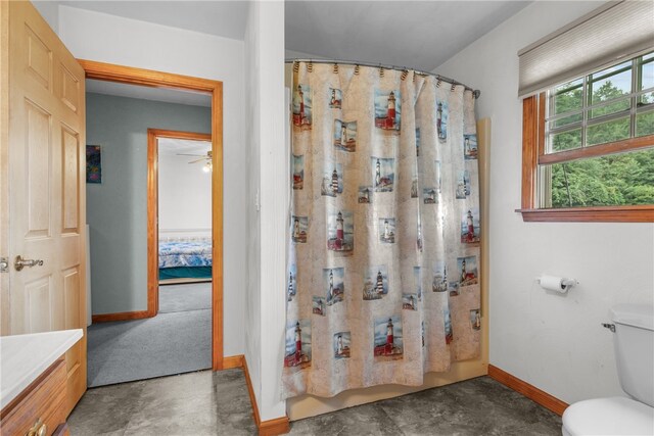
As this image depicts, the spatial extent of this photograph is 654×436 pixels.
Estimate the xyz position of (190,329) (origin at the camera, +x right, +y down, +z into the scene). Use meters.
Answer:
(-1.40, 1.15, 3.27)

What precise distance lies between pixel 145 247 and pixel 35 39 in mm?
2518

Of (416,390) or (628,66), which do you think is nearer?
(628,66)

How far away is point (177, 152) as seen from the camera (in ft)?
21.7

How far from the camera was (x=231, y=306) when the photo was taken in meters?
2.53

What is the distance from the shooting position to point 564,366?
1.86 metres

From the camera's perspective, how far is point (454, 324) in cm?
228

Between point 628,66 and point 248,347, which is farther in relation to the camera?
point 248,347

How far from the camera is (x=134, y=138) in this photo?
364cm

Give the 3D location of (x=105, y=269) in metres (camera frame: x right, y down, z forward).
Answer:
(-2.43, 0.56, 3.49)

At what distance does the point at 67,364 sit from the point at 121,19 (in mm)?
2301

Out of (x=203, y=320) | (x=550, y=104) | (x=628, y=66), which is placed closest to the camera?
(x=628, y=66)

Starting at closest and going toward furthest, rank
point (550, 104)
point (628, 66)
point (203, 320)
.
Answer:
point (628, 66) → point (550, 104) → point (203, 320)

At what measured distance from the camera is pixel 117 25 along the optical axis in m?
2.26

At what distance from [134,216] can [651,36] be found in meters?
4.36

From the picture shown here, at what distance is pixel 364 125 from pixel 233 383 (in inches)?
77.3

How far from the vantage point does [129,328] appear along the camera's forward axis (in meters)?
3.27

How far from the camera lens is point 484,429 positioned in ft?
5.71

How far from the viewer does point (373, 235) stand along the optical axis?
1.90 metres

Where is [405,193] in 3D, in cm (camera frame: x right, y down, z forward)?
(50, -16, 202)

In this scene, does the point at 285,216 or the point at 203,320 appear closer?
the point at 285,216

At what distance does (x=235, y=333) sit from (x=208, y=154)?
12.7ft

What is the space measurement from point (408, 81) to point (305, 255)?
4.20 feet
